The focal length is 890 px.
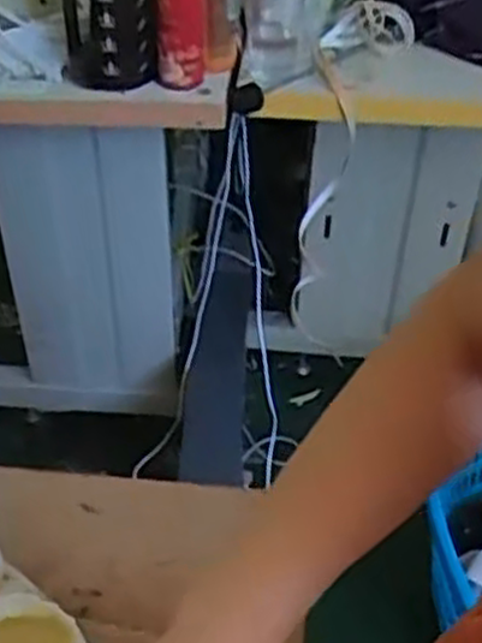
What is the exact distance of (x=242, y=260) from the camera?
1.744 m

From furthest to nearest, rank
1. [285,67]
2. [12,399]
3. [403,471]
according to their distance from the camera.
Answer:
[12,399] > [285,67] > [403,471]

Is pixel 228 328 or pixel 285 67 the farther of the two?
pixel 228 328

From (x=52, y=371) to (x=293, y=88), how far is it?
70.5cm

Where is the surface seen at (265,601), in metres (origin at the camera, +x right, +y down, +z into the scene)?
(0.012, 0.136, 0.415)

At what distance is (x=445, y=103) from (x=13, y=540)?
86.0cm

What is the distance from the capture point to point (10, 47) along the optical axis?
1268 mm

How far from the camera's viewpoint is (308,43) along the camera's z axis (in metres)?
1.227

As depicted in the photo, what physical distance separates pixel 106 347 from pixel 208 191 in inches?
17.73

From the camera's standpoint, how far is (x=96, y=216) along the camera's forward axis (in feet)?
4.575

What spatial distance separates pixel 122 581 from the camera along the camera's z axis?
59.4cm

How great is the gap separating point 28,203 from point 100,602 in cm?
90.2

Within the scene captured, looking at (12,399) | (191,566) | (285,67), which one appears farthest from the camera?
(12,399)

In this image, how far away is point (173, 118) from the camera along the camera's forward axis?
1230 mm

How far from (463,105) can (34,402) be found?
0.929 m

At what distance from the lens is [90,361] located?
1615 mm

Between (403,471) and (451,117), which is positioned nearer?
(403,471)

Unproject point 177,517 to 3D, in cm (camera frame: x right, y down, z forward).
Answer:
(-4.7, 14.5, 64.0)

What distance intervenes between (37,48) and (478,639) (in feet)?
3.463

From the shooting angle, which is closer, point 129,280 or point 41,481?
point 41,481

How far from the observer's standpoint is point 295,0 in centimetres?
118.7

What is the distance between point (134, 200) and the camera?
4.527ft

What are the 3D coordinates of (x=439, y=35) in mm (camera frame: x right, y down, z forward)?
(263, -374, 1273)
